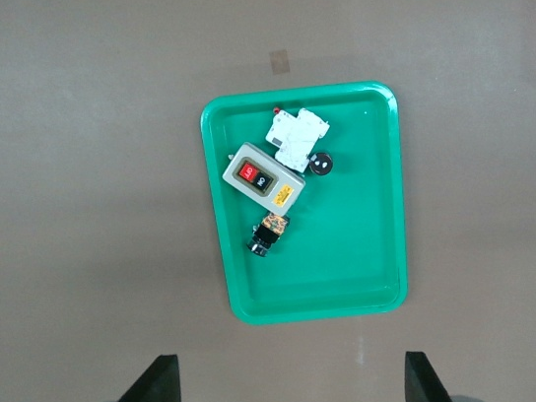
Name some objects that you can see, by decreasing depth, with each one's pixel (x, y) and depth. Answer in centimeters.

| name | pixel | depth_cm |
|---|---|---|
| green plastic tray | [342, 252] | 57.9 |
| black electrical component | [273, 226] | 53.9 |
| white circuit breaker | [295, 137] | 50.5 |
| black electrical component | [321, 163] | 49.8 |

